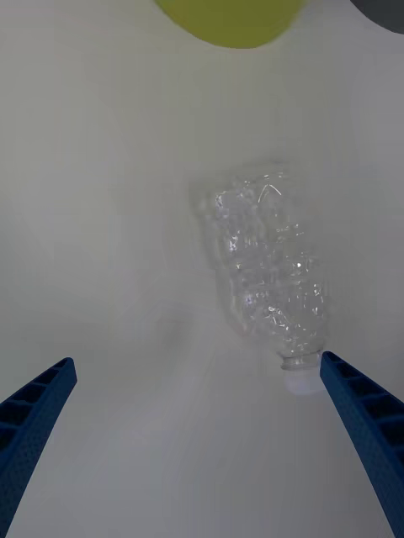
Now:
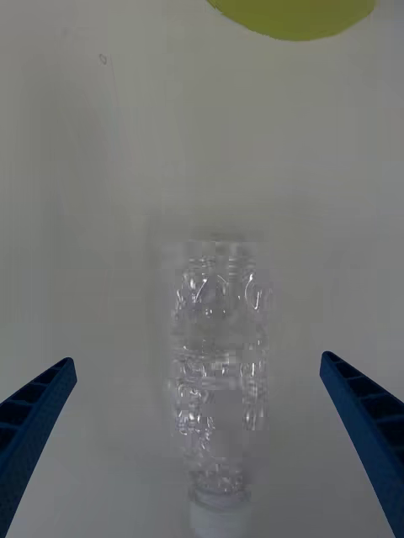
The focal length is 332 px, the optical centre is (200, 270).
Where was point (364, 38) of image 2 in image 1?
[293, 41]
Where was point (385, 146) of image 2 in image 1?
[331, 107]
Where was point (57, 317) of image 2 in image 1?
[143, 268]
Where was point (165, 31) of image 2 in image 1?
[162, 54]
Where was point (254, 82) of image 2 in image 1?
[232, 79]
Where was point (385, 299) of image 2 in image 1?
[367, 208]
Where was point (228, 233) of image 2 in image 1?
[248, 183]
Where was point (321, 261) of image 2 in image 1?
[317, 191]
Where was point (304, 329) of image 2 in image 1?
[321, 240]
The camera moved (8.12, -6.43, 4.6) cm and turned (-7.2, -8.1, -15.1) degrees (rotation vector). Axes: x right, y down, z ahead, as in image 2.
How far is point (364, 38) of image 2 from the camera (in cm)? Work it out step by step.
In image 1: (293, 41)
Lens distortion: small
With the camera's turn undone = (293, 41) rotated by (7.2, 8.1, 15.1) degrees = (433, 0)
Disparity in x = 433 - 364 = 69 px
Pixels from centre = 433 - 200 = 233 px
Depth = (focal length × move right - pixels from centre × move ahead) / disparity = (332 × 8.12 - 233 × 4.6) / 69 = (2695.84 - 1071.8) / 69 = 1624.04 / 69 = 23.5 cm
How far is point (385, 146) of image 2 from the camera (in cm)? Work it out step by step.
In image 1: (331, 107)
Lens distortion: small
With the camera's turn undone = (331, 107) rotated by (7.2, 8.1, 15.1) degrees = (452, 90)
Disparity in x = 452 - 385 = 67 px
Pixels from centre = 452 - 200 = 252 px
Depth = (focal length × move right - pixels from centre × move ahead) / disparity = (332 × 8.12 - 252 × 4.6) / 67 = (2695.84 - 1159.2) / 67 = 1536.64 / 67 = 22.9 cm
